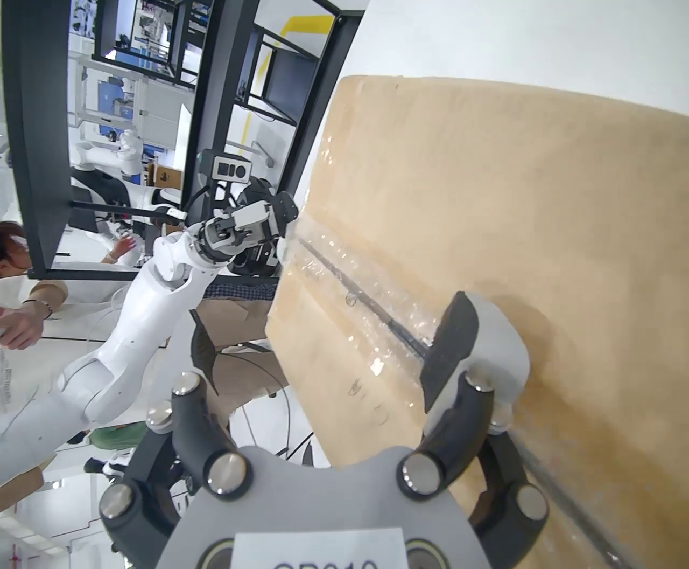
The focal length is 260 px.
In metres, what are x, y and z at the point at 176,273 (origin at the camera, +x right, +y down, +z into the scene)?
(-0.257, -0.016, 0.427)

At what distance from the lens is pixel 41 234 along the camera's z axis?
51.6 centimetres

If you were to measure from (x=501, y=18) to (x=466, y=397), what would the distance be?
1.213ft

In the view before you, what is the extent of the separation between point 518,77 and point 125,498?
376 millimetres

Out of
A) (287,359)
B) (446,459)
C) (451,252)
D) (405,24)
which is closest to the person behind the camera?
(446,459)

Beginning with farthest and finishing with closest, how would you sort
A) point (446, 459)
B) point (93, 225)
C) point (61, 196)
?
point (93, 225) > point (61, 196) > point (446, 459)

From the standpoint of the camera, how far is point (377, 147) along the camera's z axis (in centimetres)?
15.2

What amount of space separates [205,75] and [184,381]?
2.909ft

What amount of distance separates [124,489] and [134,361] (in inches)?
20.39

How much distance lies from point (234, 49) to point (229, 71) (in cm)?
3.8

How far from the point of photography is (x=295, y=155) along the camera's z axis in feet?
2.967

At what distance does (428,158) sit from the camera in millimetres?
127

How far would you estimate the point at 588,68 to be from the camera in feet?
0.603

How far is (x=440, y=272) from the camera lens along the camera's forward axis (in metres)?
0.124

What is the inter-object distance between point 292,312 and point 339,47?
2.762 feet

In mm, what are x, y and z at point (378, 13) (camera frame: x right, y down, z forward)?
(71, -414, 366)

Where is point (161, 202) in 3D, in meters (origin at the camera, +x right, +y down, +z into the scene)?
(-0.924, -0.441, 1.383)

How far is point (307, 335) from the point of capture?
0.672 feet

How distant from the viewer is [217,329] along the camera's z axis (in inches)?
30.08

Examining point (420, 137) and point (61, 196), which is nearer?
point (420, 137)

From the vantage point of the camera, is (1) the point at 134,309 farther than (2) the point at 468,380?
Yes

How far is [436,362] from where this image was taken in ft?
0.298

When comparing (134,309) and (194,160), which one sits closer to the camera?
(134,309)
